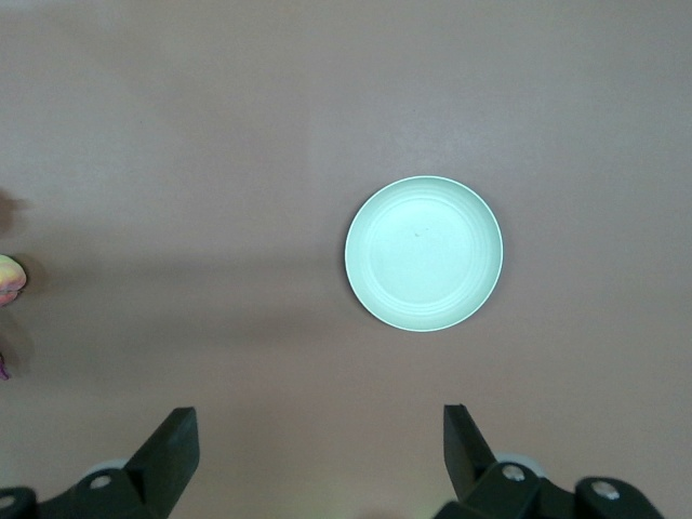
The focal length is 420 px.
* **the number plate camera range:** No number plate in this image
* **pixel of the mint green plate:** (424, 254)
